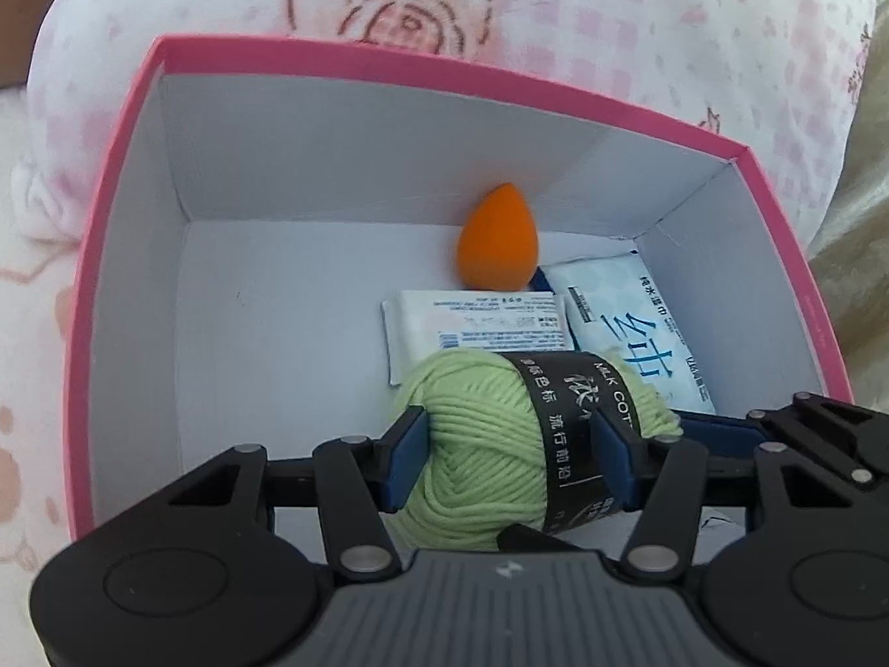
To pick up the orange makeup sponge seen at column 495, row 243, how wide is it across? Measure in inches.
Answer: Approximately 1.5 in.
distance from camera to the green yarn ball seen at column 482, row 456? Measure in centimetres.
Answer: Somewhere near 14.1 cm.
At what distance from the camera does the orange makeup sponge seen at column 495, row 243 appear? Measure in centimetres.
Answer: The orange makeup sponge seen at column 495, row 243 sits about 22.9 cm away.
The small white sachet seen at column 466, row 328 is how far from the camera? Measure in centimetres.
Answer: The small white sachet seen at column 466, row 328 sits about 21.5 cm away.
